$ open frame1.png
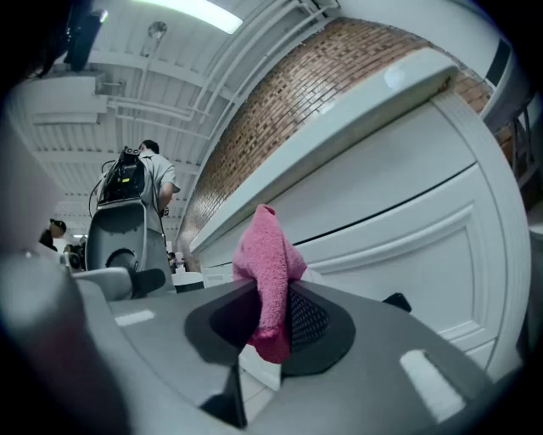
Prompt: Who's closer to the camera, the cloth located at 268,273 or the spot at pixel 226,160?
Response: The cloth located at 268,273.

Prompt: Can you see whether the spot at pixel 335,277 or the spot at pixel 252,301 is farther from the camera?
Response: The spot at pixel 335,277.

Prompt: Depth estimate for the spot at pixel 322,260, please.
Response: Around 166 mm.

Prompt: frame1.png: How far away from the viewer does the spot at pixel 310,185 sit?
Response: Around 186 mm.

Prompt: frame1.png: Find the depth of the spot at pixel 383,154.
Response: Around 114 mm.

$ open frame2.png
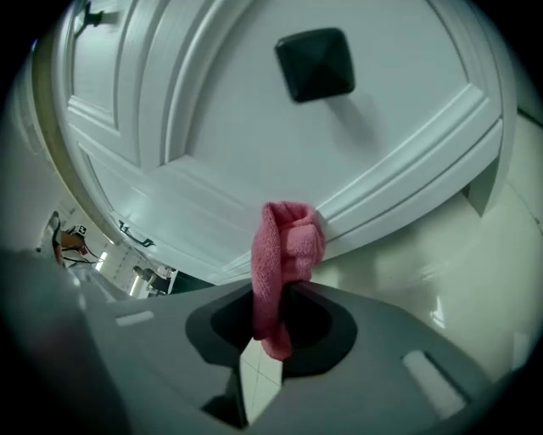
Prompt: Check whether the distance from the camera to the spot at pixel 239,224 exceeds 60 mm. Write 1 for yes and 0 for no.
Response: 1

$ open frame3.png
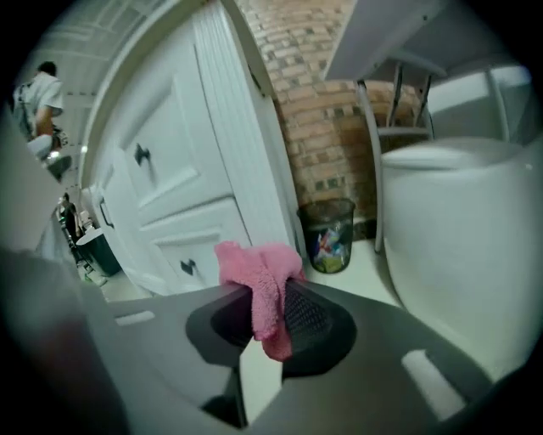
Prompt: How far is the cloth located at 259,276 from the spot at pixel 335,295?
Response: Around 55 mm.

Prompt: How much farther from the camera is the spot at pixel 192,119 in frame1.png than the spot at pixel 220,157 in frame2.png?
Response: 1419 mm.

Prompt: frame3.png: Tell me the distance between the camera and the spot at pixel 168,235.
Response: Around 206 mm.

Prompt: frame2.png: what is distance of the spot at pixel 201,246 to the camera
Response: Around 215 mm.

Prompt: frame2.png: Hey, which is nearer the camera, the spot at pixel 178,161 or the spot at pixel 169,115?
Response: The spot at pixel 169,115.

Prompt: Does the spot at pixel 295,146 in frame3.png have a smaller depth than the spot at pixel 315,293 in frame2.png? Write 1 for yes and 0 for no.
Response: 0

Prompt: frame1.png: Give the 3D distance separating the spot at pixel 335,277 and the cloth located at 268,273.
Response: Around 115 mm.

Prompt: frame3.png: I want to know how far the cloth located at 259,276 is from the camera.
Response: Around 91 mm.

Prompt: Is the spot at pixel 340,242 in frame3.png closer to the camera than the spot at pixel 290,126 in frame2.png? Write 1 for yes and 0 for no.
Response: 0

